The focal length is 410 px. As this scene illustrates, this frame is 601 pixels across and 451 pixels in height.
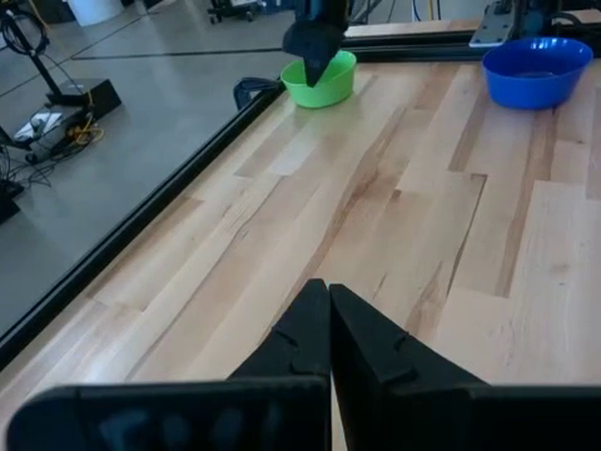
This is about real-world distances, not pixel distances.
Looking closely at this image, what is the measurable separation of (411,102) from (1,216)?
8.466ft

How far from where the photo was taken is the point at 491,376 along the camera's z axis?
0.278 m

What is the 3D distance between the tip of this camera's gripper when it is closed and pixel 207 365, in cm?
26.1

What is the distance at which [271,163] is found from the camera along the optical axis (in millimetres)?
539

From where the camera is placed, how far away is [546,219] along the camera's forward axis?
367 millimetres

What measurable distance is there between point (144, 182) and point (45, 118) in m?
1.256

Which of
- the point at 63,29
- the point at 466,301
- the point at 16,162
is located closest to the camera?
the point at 466,301

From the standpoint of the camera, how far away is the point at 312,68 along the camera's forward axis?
0.539 metres

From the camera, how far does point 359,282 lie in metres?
0.363

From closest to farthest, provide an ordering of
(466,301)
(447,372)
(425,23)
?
(447,372) → (466,301) → (425,23)

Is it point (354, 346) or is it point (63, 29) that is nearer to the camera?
point (354, 346)

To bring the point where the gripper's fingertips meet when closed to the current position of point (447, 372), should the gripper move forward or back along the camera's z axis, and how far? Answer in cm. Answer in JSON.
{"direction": "back", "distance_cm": 4.8}

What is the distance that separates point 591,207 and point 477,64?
0.329m

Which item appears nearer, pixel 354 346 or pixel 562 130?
pixel 354 346

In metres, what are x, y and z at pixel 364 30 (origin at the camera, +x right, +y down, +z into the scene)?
(0.125, -0.380, 0.793)

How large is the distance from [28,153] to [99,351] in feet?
9.900

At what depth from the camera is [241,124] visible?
627 mm

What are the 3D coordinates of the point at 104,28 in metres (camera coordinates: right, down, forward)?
(-2.397, -2.411, 4.900)

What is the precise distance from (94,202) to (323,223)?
2178mm

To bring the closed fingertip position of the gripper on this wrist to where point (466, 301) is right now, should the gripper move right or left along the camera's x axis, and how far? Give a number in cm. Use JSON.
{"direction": "right", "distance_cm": 12.4}

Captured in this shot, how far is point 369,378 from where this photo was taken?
2.66 inches

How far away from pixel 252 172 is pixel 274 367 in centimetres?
48.5

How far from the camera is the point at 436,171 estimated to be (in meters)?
0.451

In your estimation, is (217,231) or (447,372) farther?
(217,231)

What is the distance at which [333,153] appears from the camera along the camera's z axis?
0.523 metres

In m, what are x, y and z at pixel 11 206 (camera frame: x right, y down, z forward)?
(-1.712, -0.116, 2.360)

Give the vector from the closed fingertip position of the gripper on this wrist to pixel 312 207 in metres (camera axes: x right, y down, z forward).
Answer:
(0.004, -0.040, 0.345)
